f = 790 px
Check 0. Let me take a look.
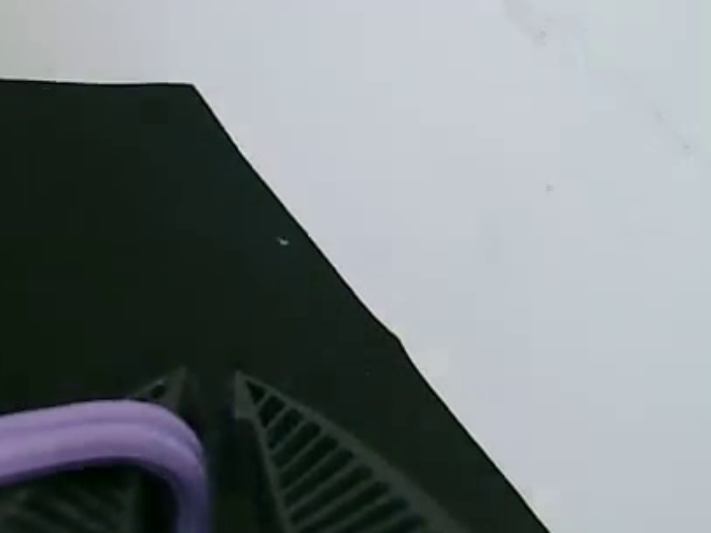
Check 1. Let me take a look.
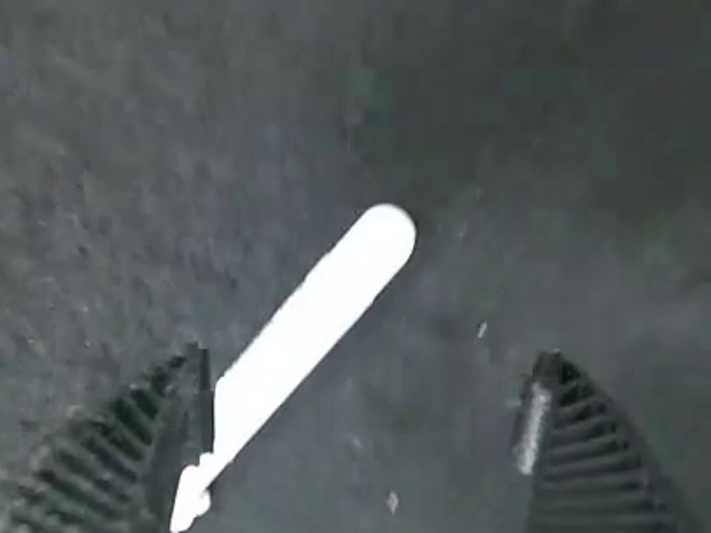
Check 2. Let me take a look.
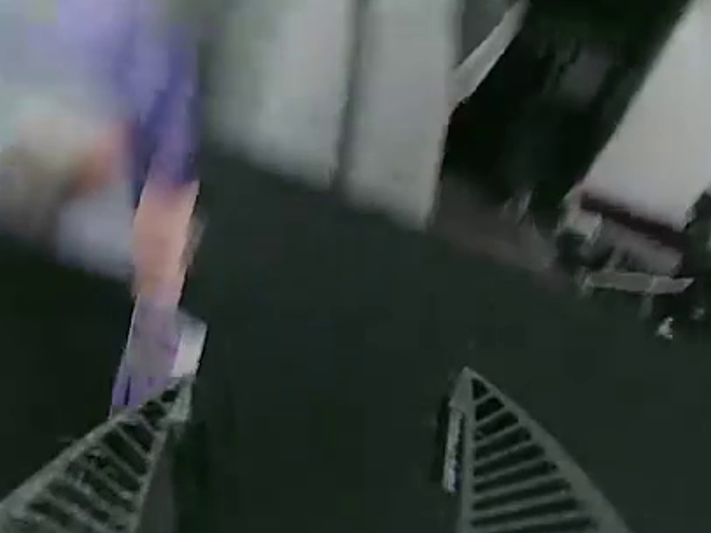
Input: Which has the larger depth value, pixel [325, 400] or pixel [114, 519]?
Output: Pixel [325, 400].
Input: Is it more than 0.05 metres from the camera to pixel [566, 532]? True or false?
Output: True.
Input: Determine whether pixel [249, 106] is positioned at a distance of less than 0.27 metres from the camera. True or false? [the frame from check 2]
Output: False.
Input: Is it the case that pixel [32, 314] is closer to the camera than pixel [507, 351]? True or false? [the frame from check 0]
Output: True.
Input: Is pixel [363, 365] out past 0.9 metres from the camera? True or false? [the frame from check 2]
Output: False.
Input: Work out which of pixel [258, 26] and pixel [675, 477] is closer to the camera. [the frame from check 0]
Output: Pixel [675, 477].
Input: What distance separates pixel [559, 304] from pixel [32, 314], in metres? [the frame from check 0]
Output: About 0.268 metres.
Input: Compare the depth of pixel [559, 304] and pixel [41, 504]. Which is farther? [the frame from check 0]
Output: Pixel [559, 304].
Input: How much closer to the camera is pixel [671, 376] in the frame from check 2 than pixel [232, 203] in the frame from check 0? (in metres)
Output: 0.073 metres.
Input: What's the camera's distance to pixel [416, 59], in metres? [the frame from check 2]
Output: About 0.694 metres.
